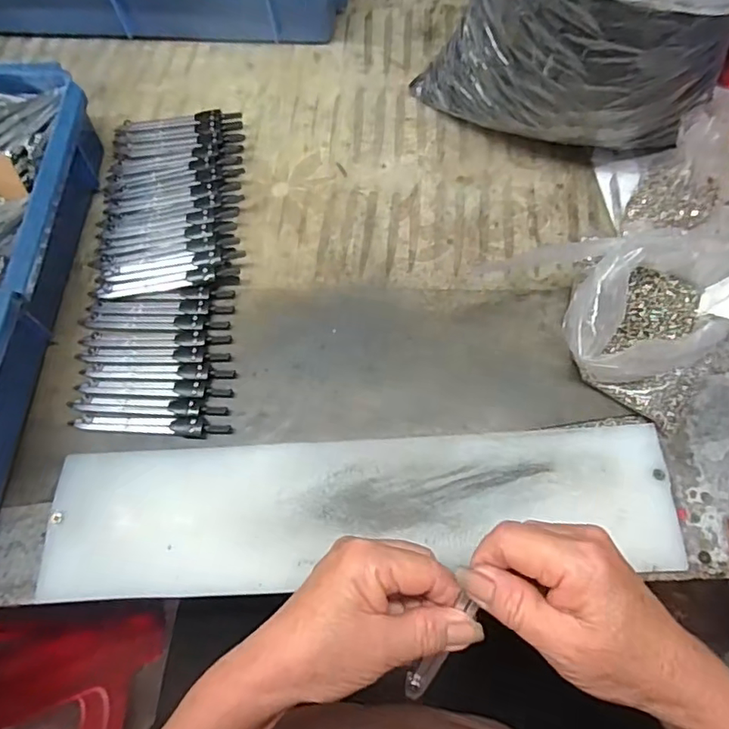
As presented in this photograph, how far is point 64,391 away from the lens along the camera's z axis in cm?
39.7

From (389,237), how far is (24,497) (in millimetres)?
327

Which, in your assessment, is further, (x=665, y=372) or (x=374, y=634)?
(x=665, y=372)

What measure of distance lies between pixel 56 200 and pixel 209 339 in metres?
0.147

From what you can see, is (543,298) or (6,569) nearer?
(6,569)

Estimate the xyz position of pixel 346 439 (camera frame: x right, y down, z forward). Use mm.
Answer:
(-12, 52, 379)

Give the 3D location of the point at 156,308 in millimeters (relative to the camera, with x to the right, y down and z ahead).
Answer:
(-160, -44, 415)

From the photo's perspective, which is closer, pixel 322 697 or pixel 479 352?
pixel 322 697

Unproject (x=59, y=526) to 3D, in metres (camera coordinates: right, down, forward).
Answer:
(-0.197, 0.105, 0.352)

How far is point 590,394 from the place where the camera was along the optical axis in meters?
0.385

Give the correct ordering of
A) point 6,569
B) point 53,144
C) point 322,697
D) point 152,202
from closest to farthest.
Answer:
point 322,697, point 6,569, point 53,144, point 152,202

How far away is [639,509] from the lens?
0.347 meters

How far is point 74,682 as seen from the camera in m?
0.705

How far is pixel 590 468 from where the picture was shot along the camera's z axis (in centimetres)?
35.7

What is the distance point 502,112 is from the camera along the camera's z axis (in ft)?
1.399

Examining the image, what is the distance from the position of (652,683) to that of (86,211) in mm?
499

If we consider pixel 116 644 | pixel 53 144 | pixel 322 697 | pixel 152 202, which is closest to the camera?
pixel 322 697

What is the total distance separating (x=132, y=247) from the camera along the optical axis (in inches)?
16.96

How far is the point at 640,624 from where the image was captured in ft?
0.772

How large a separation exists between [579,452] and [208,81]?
0.467m

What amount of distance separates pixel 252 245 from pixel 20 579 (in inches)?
11.18

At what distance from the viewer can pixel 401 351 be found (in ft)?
1.332

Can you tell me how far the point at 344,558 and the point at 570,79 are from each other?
13.40 inches
